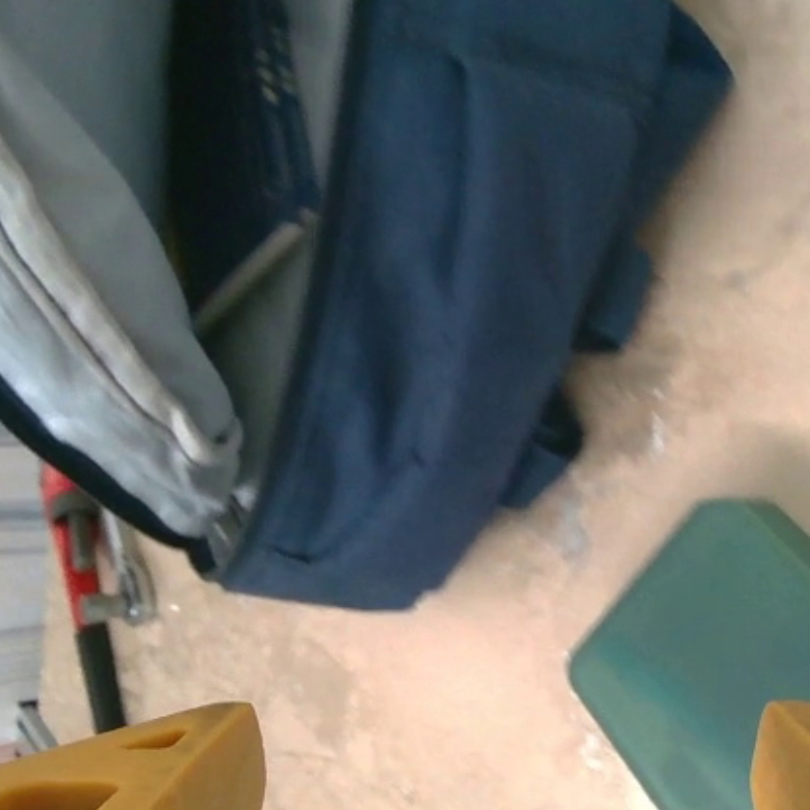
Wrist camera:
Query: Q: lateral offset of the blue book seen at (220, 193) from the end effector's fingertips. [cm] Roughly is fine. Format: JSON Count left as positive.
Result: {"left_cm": 11}
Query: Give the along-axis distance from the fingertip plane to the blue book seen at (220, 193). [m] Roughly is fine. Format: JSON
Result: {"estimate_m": 0.23}
